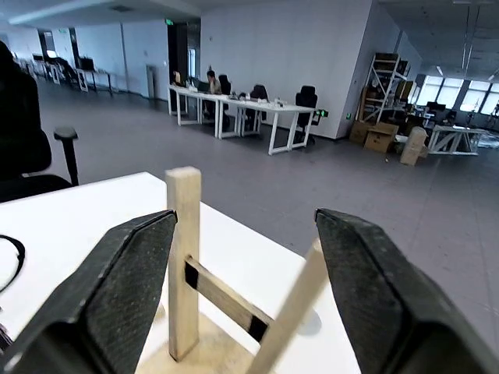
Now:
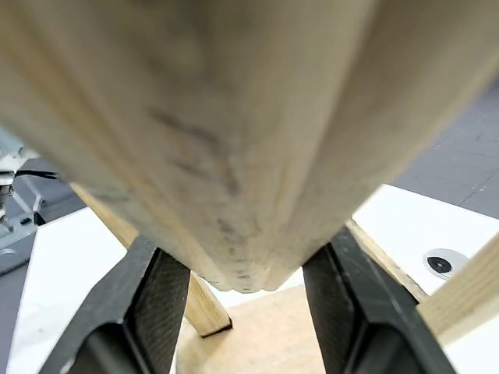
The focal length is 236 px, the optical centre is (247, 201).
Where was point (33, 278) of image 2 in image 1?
out of view
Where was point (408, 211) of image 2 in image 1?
[275, 254]
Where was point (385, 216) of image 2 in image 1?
[257, 258]
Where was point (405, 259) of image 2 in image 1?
[266, 300]
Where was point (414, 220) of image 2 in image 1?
[278, 262]
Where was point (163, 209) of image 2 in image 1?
out of view
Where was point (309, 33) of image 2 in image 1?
out of view
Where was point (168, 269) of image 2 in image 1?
on the gripper
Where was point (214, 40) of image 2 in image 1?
out of view
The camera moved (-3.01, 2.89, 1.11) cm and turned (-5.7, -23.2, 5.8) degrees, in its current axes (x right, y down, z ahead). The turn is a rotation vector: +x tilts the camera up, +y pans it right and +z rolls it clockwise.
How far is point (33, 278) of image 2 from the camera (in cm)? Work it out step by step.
In image 1: out of view, so can't triangulate
Depth ≈ 46.2 cm
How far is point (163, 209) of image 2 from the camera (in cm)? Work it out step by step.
In image 1: out of view, so can't triangulate
Depth ≈ 5.0 cm
